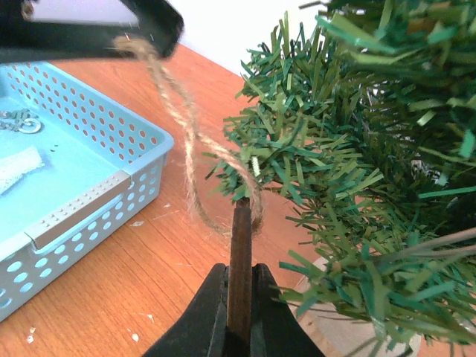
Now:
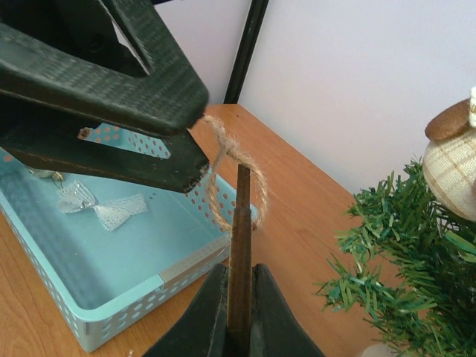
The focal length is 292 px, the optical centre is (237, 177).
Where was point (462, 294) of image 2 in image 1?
[401, 170]
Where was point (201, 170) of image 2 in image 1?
moved
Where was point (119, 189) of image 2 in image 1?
[7, 147]
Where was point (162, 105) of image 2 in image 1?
moved
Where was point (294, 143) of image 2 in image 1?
[231, 67]
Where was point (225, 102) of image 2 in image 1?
hidden
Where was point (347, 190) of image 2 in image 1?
hidden
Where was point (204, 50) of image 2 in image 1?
out of view
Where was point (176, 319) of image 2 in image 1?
[92, 280]
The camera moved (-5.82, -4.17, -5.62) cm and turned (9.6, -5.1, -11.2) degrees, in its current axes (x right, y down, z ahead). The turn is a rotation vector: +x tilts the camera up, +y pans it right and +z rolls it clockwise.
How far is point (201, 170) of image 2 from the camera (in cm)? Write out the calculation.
In image 1: it moved, so can't triangulate
Estimated depth ≈ 11.1 cm
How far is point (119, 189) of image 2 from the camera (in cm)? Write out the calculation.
In image 1: (7, 147)
Lens distortion: small
With the camera's turn undone = (7, 147) rotated by (-9.6, 5.1, 11.2) degrees = (54, 158)
Shift in x = 54 − 119 = -65 px
Pixels from centre = 54 − 237 = -183 px
Depth = (focal length × move right − pixels from centre × move ahead) ÷ shift = (292 × (-5.82) − (-183) × (-5.62)) ÷ (-65) = (-1699.44 − 1028.46) ÷ (-65) = -2727.9 ÷ (-65) = 42.0 cm
